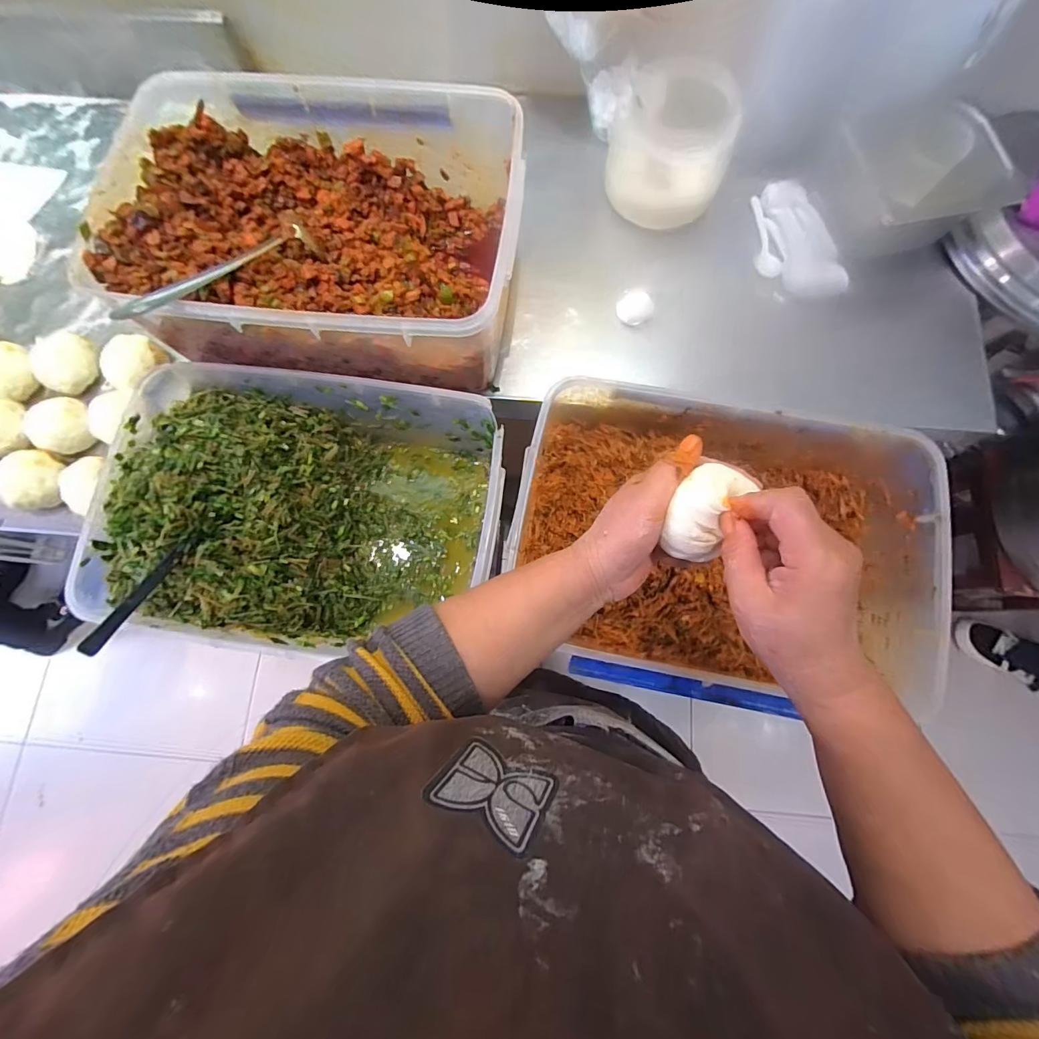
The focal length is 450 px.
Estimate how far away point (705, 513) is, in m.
0.283
